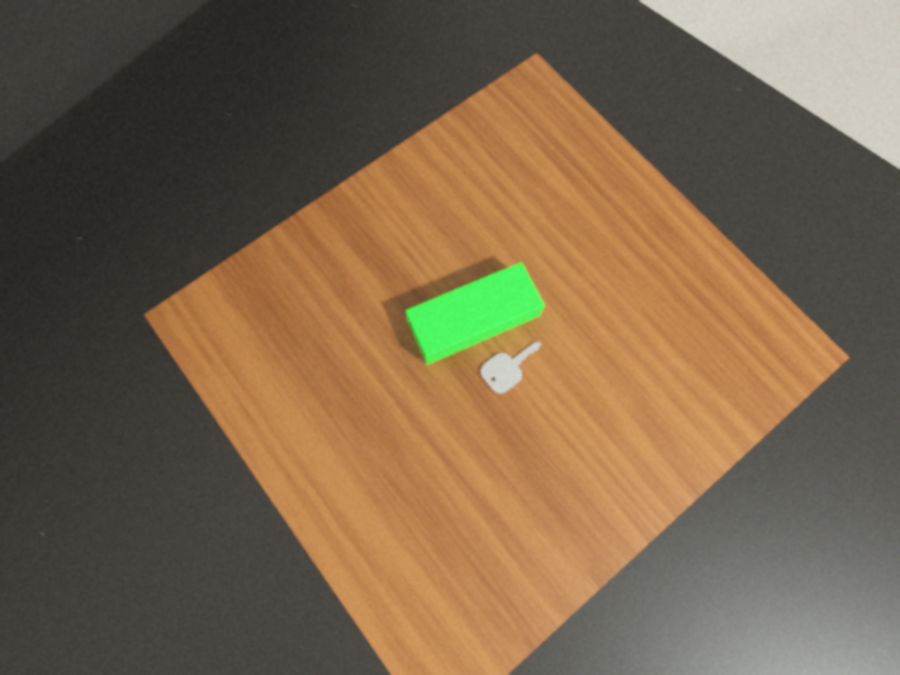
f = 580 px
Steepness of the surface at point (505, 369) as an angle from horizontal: 0°
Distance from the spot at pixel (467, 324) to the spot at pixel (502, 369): 47 mm
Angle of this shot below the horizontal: 73°
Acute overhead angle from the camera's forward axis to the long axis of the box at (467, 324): 63°
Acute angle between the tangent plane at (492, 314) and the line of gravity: 90°
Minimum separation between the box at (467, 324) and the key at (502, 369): 16 mm
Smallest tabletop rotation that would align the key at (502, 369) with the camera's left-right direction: 37°
